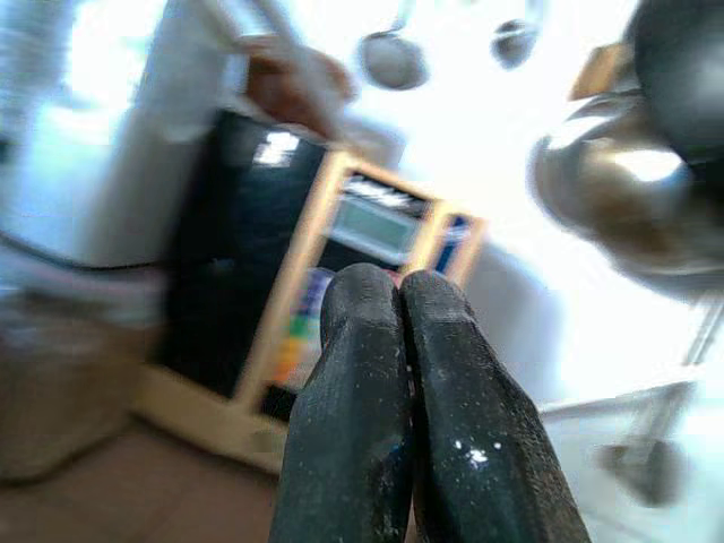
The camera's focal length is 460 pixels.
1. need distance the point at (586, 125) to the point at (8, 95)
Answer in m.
Approx. 0.477 meters.
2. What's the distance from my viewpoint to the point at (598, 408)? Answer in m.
Approx. 0.517 meters.
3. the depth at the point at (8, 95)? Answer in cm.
Approx. 31.1 centimeters.
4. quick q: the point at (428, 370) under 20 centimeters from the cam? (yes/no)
Yes.
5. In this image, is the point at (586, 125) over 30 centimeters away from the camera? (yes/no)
Yes.
